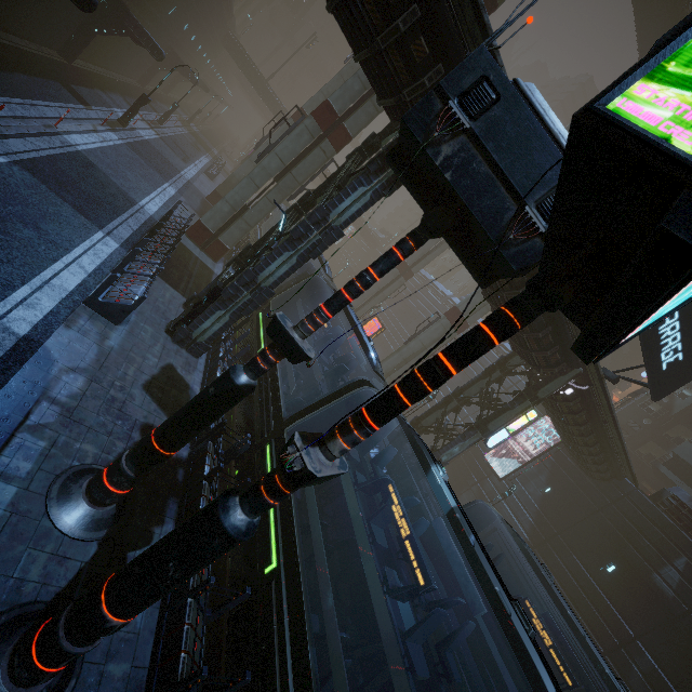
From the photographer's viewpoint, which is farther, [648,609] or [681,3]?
[681,3]

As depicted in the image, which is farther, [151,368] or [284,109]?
[284,109]

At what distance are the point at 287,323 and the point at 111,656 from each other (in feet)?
18.7

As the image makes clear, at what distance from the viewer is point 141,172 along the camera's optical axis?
64.2ft

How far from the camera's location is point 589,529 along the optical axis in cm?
2355

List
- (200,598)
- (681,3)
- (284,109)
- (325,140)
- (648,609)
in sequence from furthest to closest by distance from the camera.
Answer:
1. (284,109)
2. (681,3)
3. (648,609)
4. (325,140)
5. (200,598)

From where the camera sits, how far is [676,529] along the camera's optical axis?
20984 mm

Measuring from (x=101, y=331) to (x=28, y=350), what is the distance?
210cm

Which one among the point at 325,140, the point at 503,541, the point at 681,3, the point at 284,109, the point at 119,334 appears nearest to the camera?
the point at 119,334

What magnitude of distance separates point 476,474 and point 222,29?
62.2m

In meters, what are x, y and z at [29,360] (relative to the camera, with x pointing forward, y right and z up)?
(7.14, -6.53, -0.30)

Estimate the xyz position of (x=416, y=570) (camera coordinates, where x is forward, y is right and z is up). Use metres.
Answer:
(5.57, 1.14, -3.61)

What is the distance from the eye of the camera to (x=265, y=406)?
1109 cm

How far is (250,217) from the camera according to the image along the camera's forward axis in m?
19.2

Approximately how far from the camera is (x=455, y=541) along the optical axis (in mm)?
12531

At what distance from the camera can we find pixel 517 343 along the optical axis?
55.8 ft

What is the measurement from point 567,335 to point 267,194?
53.7 ft

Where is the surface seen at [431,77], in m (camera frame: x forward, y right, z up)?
(8.91, 2.21, 6.92)

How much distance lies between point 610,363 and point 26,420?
6188 centimetres

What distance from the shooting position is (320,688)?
223 inches

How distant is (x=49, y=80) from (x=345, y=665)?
86.0 ft

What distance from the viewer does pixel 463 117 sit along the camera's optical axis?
4.36 meters

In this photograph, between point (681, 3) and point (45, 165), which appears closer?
point (45, 165)
